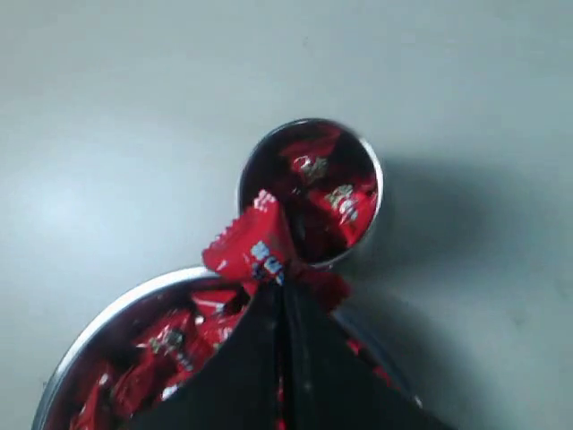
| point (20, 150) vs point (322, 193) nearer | point (322, 193) |
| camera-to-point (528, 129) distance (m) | 0.246 |
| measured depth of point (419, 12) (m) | 0.275 |
